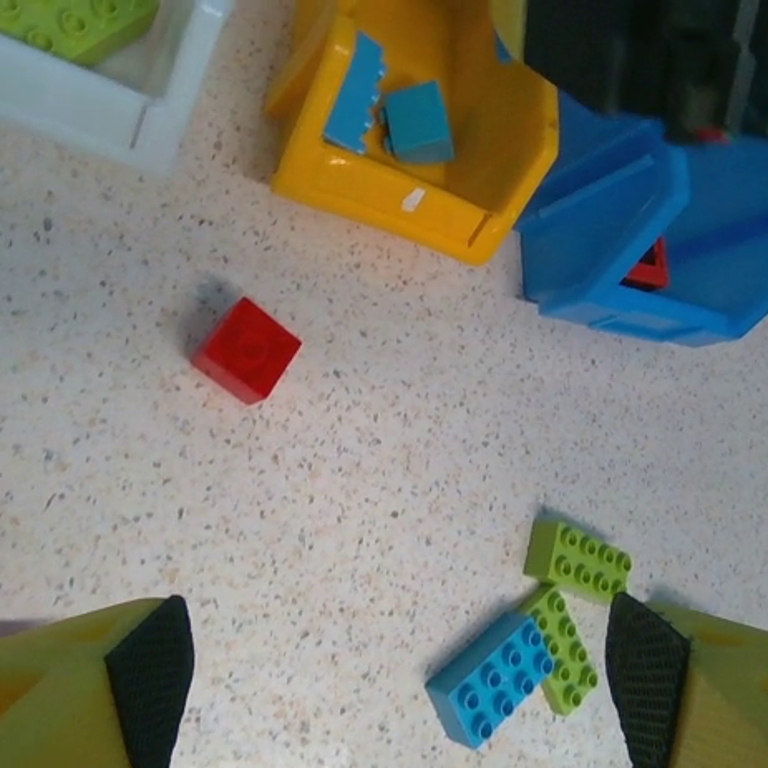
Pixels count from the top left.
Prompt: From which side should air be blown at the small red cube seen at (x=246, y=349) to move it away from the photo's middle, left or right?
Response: right

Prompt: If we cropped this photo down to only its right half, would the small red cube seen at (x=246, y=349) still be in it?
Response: no

